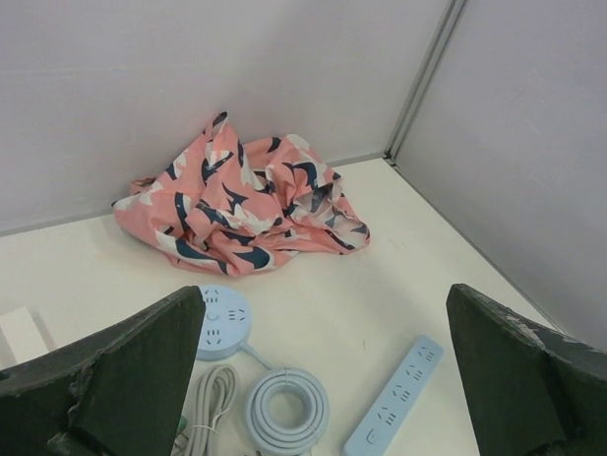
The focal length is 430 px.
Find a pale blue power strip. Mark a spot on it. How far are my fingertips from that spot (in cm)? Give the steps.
Where the fingertips would meet: at (324, 291), depth ≈ 14.9 cm
Pale blue power strip: at (374, 433), depth ≈ 53.6 cm
Forward = object depth - fingertip depth = 53.6 - 14.9 = 38.7 cm
Right of the fingertips ≈ 5.7 cm
Down from the fingertips ≈ 22.9 cm
Straight-line distance = √(forward² + right² + down²) = √(38.7² + 5.7² + 22.9²) = 45.3 cm
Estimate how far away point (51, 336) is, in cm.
54.1
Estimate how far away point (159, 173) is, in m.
0.73
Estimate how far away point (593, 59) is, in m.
0.70
